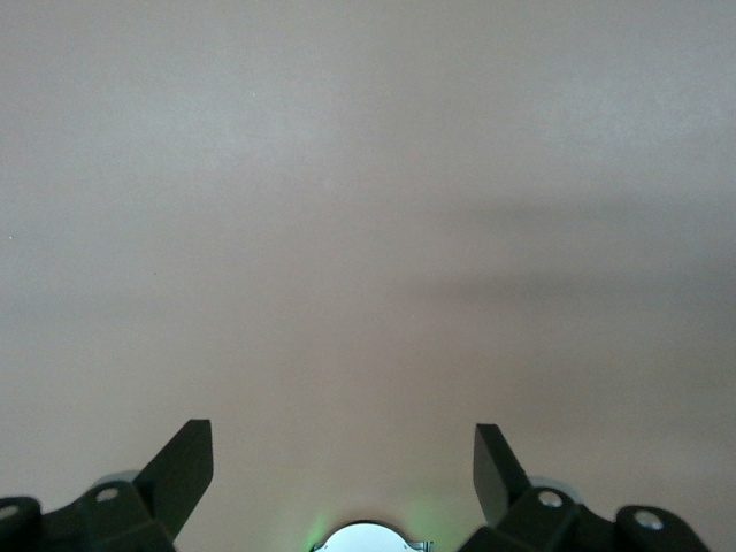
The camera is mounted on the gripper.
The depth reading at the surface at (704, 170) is 55.2 centimetres.
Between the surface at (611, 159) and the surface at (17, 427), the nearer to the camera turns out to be the surface at (611, 159).
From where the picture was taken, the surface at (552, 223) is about 57.2 centimetres away.
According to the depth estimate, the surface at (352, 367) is 62.7 centimetres from the camera.
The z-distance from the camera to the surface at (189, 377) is 63.7 centimetres.
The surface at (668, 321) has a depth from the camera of 60.0 centimetres.
